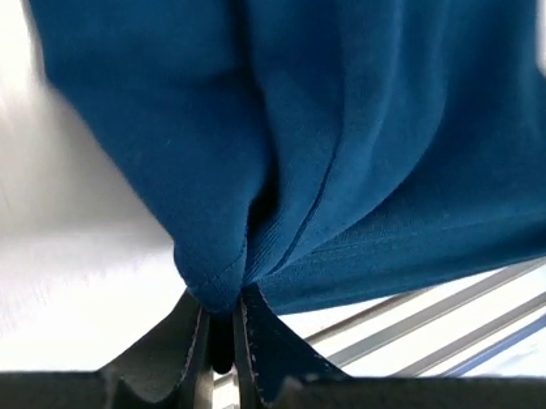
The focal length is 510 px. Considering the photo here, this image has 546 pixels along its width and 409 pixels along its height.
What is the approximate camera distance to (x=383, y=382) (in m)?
0.036

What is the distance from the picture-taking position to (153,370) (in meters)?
0.078

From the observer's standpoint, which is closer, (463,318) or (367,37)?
(367,37)

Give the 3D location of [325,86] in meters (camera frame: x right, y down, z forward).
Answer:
(0.015, -0.035, 0.156)

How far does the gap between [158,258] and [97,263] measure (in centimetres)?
1.9

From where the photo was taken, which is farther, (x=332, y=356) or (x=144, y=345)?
(x=332, y=356)

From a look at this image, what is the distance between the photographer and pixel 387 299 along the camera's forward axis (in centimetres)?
23.9

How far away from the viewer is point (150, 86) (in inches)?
5.49

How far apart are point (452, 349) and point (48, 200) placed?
223 millimetres

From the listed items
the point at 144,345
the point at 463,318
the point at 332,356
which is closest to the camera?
the point at 144,345

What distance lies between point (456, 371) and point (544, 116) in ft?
0.483

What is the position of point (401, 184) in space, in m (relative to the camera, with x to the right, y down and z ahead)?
(0.044, -0.007, 0.186)

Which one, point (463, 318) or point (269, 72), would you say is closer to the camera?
point (269, 72)

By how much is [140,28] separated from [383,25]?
0.070m

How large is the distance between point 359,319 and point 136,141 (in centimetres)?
13.8

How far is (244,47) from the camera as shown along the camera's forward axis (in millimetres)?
151

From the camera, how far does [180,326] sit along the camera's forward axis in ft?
0.329

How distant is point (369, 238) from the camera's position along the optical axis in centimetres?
18.5

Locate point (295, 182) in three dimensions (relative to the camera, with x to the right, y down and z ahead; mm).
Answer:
(6, -6, 149)

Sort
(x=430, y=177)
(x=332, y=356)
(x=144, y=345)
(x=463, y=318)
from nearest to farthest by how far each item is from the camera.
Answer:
(x=144, y=345) < (x=430, y=177) < (x=332, y=356) < (x=463, y=318)

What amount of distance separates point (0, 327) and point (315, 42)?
12.3 cm

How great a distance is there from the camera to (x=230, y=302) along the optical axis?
120mm

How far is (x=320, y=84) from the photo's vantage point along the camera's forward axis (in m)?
0.156
